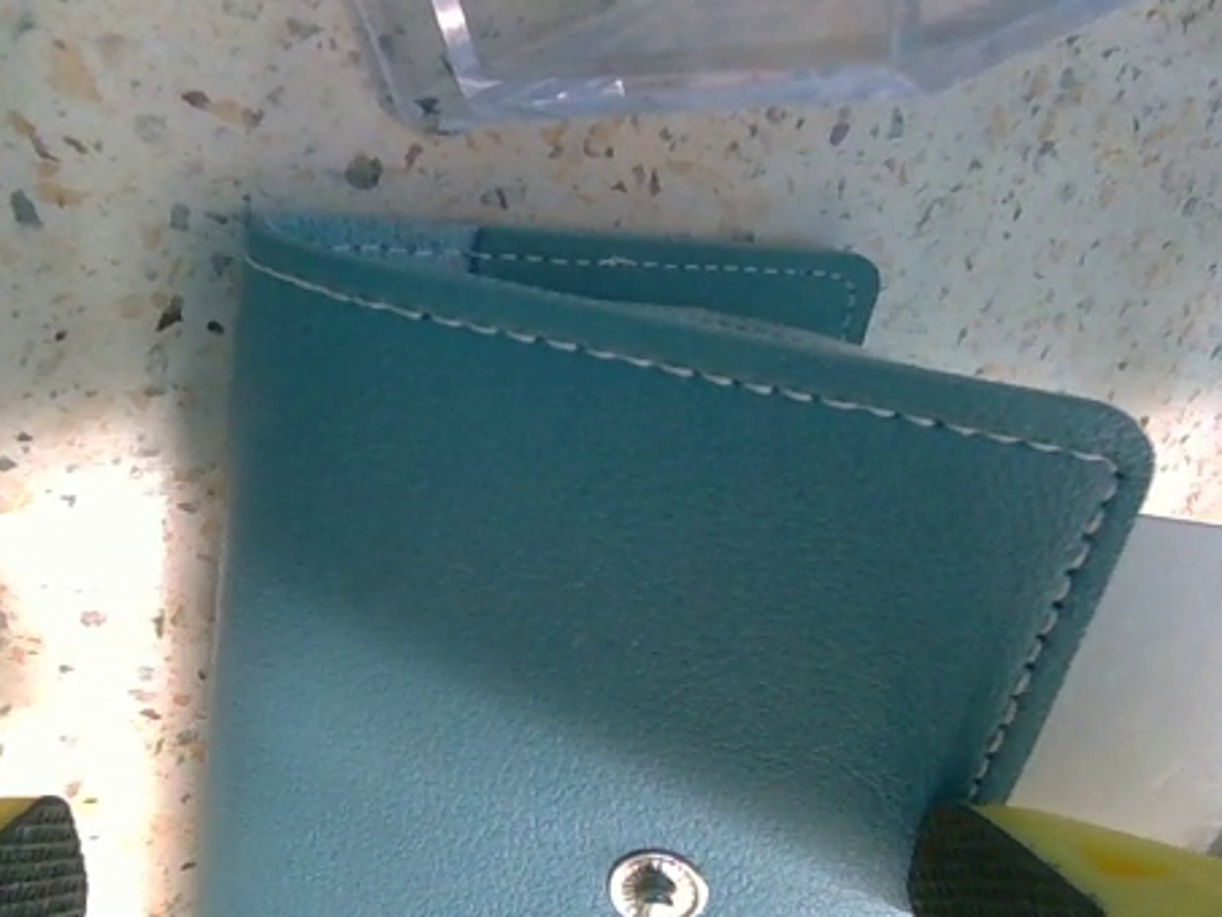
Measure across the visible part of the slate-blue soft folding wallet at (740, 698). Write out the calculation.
Real size ≈ 7.3 cm
Opposite edges: (216, 665), (1042, 717)
Size in the image = √((1042 − 216)² + (717 − 665)²) = 828 px
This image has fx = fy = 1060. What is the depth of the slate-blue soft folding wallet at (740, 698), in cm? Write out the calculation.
Depth = focal length × real size ÷ size in the image = 1060 × 7.3 ÷ 828 = 9.3 cm
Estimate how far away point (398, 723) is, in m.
0.099
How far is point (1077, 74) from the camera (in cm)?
14.6
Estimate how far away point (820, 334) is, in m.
0.131
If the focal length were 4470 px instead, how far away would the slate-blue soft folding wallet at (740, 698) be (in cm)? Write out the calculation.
Depth = focal length × real size ÷ size in the image = 4470 × 7.3 ÷ 828 = 39.4 cm
